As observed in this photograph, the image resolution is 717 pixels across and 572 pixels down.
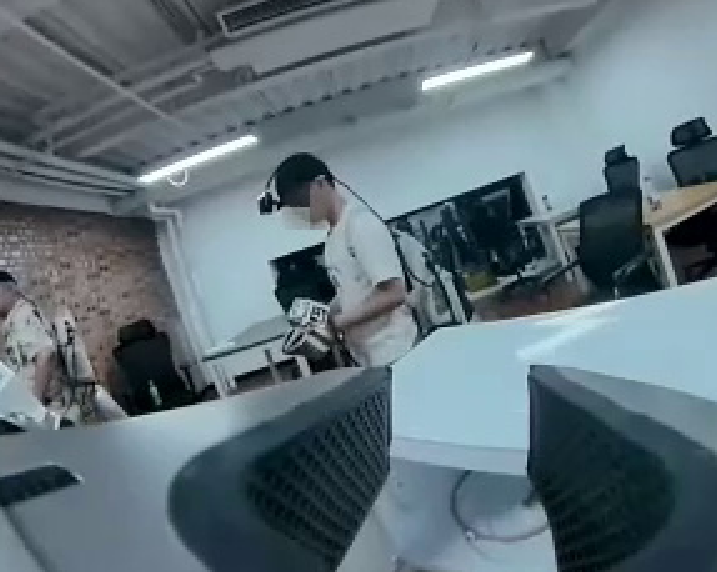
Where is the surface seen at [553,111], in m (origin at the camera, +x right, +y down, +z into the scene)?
(2.388, -2.132, 3.905)

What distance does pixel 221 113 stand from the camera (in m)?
3.547

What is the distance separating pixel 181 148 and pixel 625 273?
14.449 feet

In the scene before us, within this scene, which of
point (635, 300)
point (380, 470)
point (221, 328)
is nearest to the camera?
point (380, 470)

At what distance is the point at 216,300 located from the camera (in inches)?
191.84

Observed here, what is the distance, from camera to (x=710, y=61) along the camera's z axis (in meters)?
1.688

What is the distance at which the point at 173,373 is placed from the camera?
3731mm

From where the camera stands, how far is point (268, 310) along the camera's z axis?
15.781ft

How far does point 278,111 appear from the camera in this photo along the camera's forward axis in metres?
3.964

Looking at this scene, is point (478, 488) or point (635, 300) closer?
point (635, 300)

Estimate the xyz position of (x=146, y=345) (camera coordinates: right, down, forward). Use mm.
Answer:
(-1987, 615, 3586)

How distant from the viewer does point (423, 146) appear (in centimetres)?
417.5

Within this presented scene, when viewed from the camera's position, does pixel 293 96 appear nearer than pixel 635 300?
No

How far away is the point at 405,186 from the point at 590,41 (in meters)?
2.673

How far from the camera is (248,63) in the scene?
2522mm

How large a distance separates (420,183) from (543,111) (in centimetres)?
184.1

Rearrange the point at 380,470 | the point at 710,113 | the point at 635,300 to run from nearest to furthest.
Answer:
the point at 380,470
the point at 635,300
the point at 710,113

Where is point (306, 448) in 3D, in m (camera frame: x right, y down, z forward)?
(-0.012, 0.034, 0.082)

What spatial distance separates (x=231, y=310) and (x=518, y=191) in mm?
3822

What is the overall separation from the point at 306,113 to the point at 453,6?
80.55 inches

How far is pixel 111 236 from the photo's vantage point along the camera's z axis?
4164 millimetres

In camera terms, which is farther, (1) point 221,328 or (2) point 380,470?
(1) point 221,328

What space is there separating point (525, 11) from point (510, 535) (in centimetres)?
375.1
